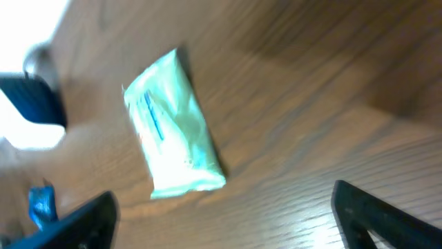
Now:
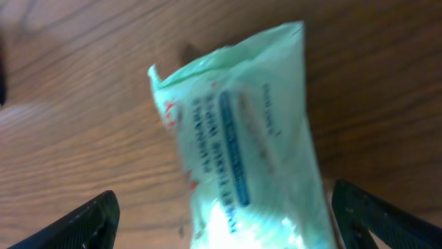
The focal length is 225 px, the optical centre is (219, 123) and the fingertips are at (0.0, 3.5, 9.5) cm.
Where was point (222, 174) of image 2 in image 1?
[151, 127]
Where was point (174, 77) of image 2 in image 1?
[129, 87]
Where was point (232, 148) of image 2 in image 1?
[152, 113]
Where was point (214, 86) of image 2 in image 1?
[141, 87]
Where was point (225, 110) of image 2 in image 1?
[146, 97]
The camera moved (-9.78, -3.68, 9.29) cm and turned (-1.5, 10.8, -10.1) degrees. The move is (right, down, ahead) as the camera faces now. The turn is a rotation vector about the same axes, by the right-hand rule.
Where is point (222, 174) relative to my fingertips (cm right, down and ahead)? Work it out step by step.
In image 1: (151, 127)
Lens distortion: small
With the camera's turn undone = (151, 127) rotated by (1.5, -10.8, 10.1) degrees = (102, 104)
Parallax in x = 102 − 222 = -120 px
Pixels from centre = 102 − 219 = -117 px
Depth = (focal length × move right − pixels from centre × move ahead) / parallax = (225 × (-9.78) − (-117) × 9.29) / (-120) = (-2200.5 − (-1086.93)) / (-120) = -1113.57 / (-120) = 9.3 cm
Right of the camera = (x − centre x) × depth / focal length = (222 − 219) × 9.3 / 225 = 0.1 cm
Down from the camera = (y − centre y) × depth / focal length = (174 − 123) × 9.3 / 225 = 2.1 cm
Offset = (right, down, depth) − fingertips = (0.1, 2.1, 9.3) − (0.0, 3.5, 9.5) = (0.1, -1.4, -0.2) cm
Is that point where the fingertips would close? maybe
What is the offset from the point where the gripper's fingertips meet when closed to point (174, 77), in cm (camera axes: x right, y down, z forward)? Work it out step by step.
In image 1: (129, 87)
Lens distortion: small
With the camera's turn undone = (129, 87) rotated by (1.5, -10.8, 10.1) degrees = (84, 56)
Parallax in x = 84 − 174 = -90 px
Pixels from centre = 84 − 219 = -135 px
Depth = (focal length × move right − pixels from centre × move ahead) / parallax = (225 × (-9.78) − (-135) × 9.29) / (-90) = (-2200.5 − (-1254.15)) / (-90) = -946.35 / (-90) = 10.5 cm
Right of the camera = (x − centre x) × depth / focal length = (174 − 219) × 10.5 / 225 = -2.1 cm
Down from the camera = (y − centre y) × depth / focal length = (77 − 123) × 10.5 / 225 = -2.1 cm
Offset = (right, down, depth) − fingertips = (-2.1, -2.1, 10.5) − (0.0, 3.5, 9.5) = (-2.1, -5.6, 1.0) cm
Is that point where the fingertips would close? no
